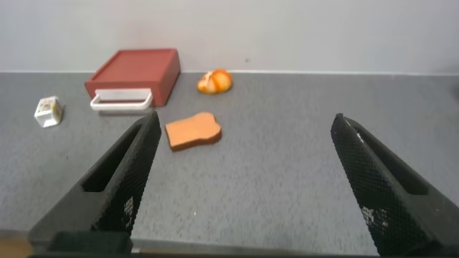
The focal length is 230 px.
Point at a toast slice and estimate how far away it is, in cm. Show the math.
Location: (191, 130)
Edges: (167, 136), (219, 124)
Apparent size = √((219 − 167)² + (136 − 124)²) = 53 px
True size ≈ 11.6 cm
Distance from the camera = focal length × true size / apparent size = 230 × 11.6 / 53 = 50.3 cm
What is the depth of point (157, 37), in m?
0.724
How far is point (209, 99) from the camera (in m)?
0.654
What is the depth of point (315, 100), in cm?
63.1
